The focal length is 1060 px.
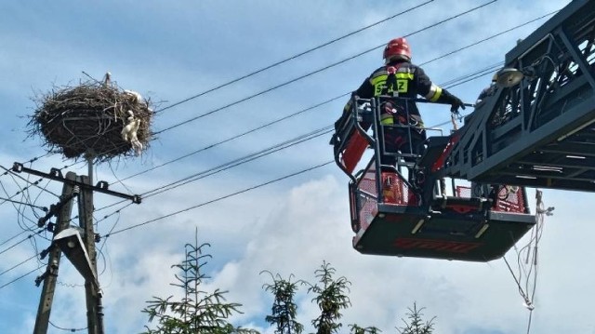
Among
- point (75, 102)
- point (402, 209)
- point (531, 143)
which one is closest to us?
point (531, 143)

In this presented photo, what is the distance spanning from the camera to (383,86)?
39.7 ft

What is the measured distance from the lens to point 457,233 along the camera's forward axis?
11.9m

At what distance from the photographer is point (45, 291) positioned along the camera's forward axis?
54.3 feet

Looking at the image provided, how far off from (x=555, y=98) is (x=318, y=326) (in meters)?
4.28

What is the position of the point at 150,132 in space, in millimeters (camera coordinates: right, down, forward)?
(-2712, -633, 19422)

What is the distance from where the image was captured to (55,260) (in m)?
17.0

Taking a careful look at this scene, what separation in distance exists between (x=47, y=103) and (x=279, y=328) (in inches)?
321

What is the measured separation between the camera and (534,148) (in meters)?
9.60

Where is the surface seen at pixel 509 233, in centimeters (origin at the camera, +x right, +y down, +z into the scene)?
(242, 75, 1201)

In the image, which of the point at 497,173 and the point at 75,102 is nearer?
the point at 497,173

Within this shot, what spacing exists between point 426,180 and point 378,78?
1.34 metres

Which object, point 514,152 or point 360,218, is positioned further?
point 360,218

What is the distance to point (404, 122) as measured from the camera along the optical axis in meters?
11.9

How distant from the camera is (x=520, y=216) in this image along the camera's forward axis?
38.9ft

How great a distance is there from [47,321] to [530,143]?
9197 mm

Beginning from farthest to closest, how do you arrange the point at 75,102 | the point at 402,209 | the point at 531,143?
the point at 75,102 → the point at 402,209 → the point at 531,143

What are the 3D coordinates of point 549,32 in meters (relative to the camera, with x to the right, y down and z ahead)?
(2.25, -1.20, 9.41)

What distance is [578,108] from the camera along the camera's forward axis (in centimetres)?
888

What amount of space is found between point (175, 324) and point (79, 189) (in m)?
7.61

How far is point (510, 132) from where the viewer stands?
10.2m

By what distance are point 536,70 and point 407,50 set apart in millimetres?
2977

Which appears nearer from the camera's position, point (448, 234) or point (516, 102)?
point (516, 102)
